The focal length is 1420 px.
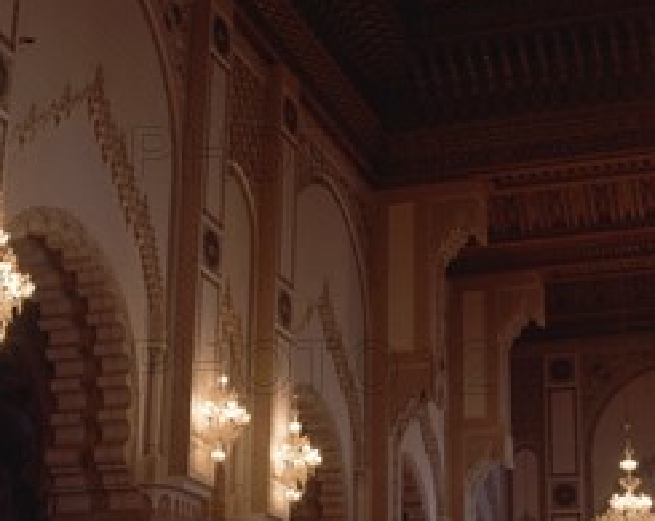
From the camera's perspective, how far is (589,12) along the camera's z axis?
13813mm

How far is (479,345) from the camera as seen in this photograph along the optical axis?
17867 mm

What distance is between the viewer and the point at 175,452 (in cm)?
1052

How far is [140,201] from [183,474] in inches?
80.3

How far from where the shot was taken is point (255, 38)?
1295 centimetres

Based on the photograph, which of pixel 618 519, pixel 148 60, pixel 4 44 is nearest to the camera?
pixel 4 44

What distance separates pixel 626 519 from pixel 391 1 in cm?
661

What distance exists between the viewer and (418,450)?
1652cm

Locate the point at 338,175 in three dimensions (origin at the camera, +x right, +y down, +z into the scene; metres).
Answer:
(0.12, -0.89, 14.88)

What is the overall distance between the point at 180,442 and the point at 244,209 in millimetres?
2689

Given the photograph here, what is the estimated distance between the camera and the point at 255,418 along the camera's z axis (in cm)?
1223

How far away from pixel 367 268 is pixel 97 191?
19.7ft

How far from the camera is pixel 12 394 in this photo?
1450cm

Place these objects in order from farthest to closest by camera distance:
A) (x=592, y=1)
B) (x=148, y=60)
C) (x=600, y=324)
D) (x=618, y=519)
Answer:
(x=600, y=324) → (x=618, y=519) → (x=592, y=1) → (x=148, y=60)

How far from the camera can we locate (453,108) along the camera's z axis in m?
15.2

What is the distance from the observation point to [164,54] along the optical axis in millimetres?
11241

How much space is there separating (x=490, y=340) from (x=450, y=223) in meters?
2.84

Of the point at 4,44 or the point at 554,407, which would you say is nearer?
the point at 4,44

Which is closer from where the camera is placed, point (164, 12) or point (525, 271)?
point (164, 12)

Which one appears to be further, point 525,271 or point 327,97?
point 525,271

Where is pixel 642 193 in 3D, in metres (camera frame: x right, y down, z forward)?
(3.77, -0.80, 16.84)

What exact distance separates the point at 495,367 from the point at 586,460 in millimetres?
2892

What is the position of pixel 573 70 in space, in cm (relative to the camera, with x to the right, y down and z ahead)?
(252, -194, 1454)
